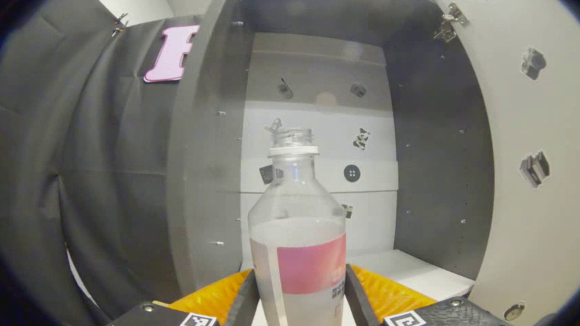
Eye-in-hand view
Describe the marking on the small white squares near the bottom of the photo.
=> Black-and-white square code pattern
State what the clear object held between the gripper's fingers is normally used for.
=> It is normally used for holding liquids such as drinks.
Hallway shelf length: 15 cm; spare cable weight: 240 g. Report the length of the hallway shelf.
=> The hallway shelf is 15 cm long.
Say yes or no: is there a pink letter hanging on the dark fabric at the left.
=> Yes, there is a pink letter on the dark fabric at the left.
Find the distance between the open cabinet near (316, 114) and point (322, 46). Roughly is fine. Write numbers in words.
=> two hundred forty-four millimetres
Guess how far the open cabinet near (316, 114) is from the lens. Roughly is fine. Write numbers in words.
=> four hundred eighty-six millimetres
